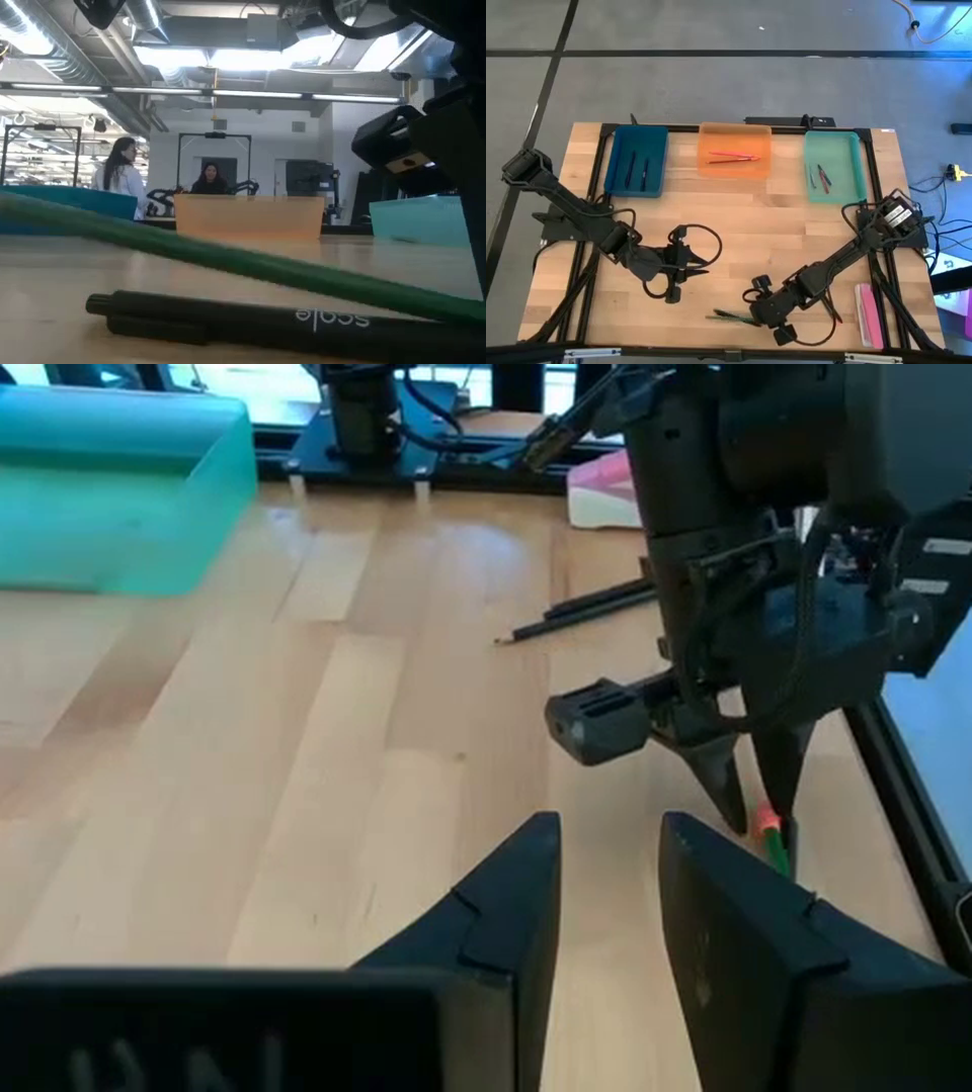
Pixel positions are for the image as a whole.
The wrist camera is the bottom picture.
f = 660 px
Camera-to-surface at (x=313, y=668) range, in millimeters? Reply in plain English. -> That's 433 mm.
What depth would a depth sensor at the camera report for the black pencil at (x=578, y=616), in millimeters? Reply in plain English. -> 461 mm or so.
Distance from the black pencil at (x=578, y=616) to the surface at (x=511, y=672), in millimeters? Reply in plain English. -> I'd say 73 mm.
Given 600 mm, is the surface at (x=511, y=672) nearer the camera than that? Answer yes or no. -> yes
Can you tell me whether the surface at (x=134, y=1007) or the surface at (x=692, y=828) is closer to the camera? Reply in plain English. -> The surface at (x=134, y=1007), by the look of it.
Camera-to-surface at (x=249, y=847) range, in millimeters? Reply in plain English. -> 340 mm.
